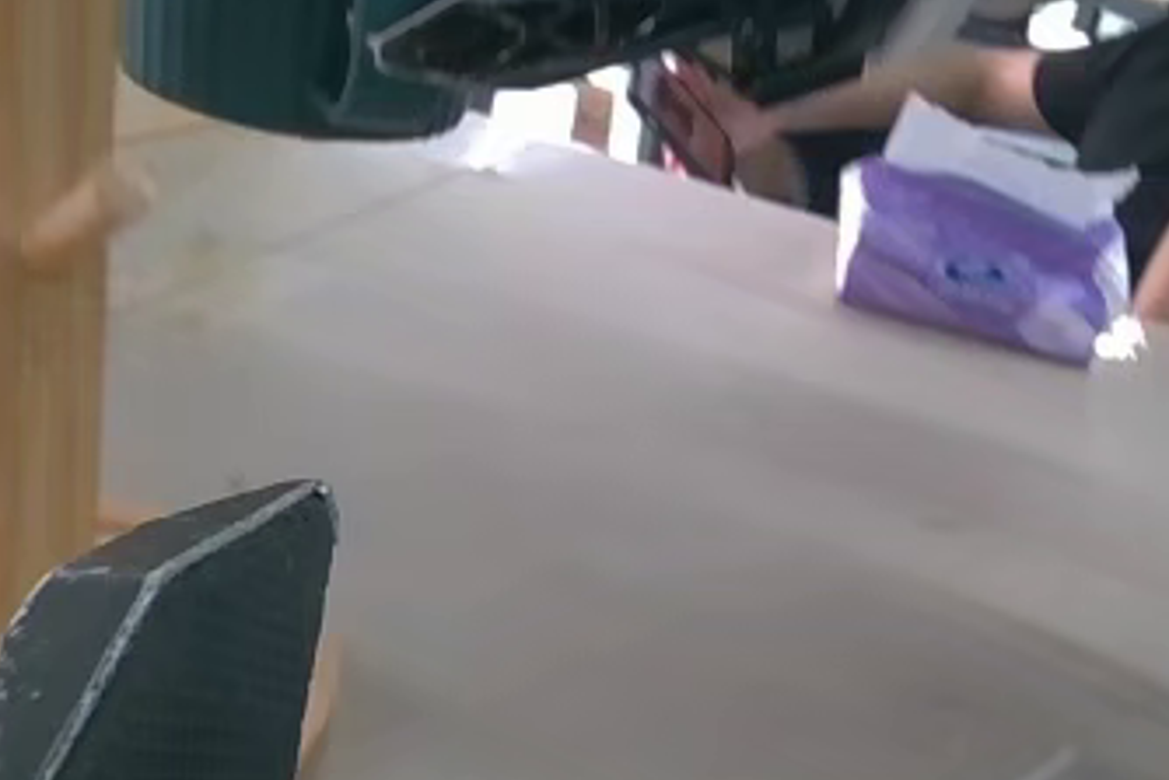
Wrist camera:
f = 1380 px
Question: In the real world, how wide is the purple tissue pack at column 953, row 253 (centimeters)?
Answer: Probably around 8.8 cm.

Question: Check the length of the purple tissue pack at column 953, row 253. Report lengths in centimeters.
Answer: Best guess, 13.2 cm.

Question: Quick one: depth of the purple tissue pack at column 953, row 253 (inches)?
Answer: Roughly 23.9 in from the viewpoint.

